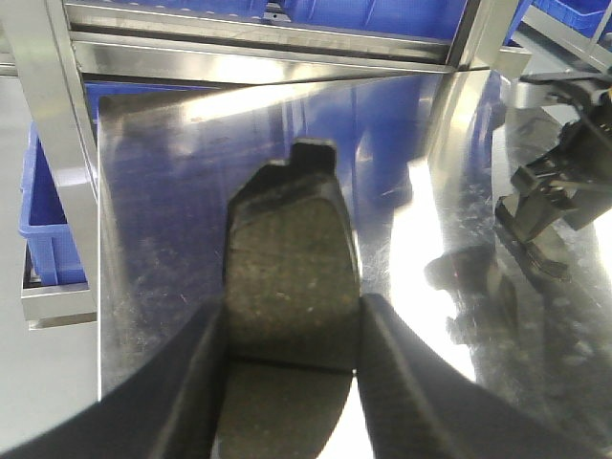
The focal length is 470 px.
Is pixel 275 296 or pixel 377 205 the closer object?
pixel 275 296

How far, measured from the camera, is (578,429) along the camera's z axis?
0.340 m

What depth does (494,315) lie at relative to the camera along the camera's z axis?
406 millimetres

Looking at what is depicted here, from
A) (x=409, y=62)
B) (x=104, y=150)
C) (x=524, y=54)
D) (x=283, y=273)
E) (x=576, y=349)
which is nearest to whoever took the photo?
(x=283, y=273)

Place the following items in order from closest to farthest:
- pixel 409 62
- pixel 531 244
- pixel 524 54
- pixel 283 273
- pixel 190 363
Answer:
pixel 190 363 < pixel 283 273 < pixel 531 244 < pixel 409 62 < pixel 524 54

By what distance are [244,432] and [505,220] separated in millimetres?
445

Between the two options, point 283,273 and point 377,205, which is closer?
point 283,273

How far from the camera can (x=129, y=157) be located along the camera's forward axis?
520 millimetres

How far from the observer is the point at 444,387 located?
0.253 feet

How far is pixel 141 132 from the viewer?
55.7 centimetres

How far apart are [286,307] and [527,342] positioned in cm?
34.7

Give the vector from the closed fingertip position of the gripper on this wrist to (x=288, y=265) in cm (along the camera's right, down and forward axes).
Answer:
(-0.2, -1.7, -1.0)

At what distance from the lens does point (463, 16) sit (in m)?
0.730

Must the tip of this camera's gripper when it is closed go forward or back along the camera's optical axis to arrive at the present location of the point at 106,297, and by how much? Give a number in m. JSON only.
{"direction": "forward", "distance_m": 0.262}

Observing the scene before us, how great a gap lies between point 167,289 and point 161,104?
0.980ft

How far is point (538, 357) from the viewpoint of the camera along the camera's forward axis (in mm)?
380

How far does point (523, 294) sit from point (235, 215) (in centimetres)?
39.2

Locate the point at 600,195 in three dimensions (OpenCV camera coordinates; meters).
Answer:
(0.259, -0.012, 0.404)

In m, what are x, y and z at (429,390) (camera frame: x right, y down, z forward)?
(0.022, 0.029, 0.076)

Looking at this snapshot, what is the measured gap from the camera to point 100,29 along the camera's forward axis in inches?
23.50

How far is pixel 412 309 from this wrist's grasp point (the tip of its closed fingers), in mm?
302

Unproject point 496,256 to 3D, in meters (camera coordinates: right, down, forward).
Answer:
(0.194, 0.046, 0.457)

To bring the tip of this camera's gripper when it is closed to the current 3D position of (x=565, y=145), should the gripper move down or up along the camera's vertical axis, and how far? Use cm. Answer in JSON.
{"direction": "up", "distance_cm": 8.5}

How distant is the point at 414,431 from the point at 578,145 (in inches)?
15.83

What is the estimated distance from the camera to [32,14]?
0.509m

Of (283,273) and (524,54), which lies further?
(524,54)
